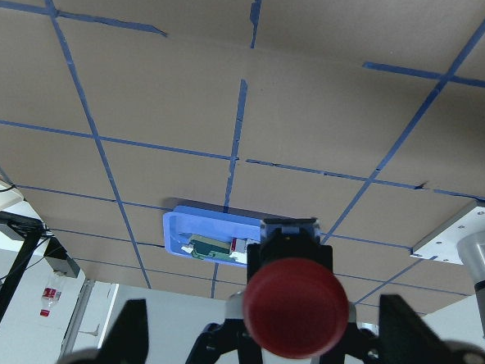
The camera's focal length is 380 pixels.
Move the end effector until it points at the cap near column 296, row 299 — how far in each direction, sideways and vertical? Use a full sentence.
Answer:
The planar move that aligns the end effector with the cap near column 296, row 299 is 11 millimeters right and 13 millimeters up.
